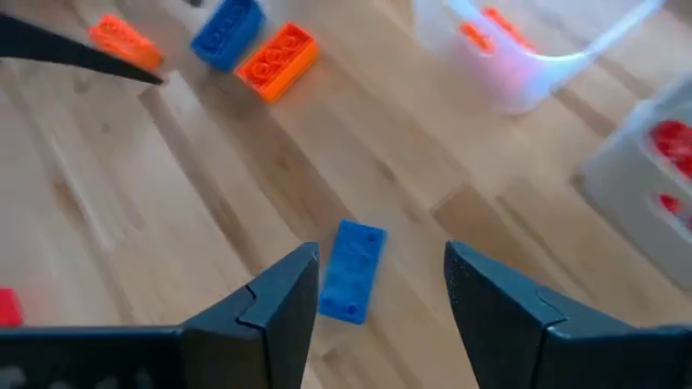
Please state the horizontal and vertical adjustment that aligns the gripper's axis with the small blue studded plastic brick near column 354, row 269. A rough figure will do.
1 cm left / 7 cm down

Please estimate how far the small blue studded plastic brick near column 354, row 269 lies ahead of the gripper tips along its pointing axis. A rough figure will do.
about 10 cm

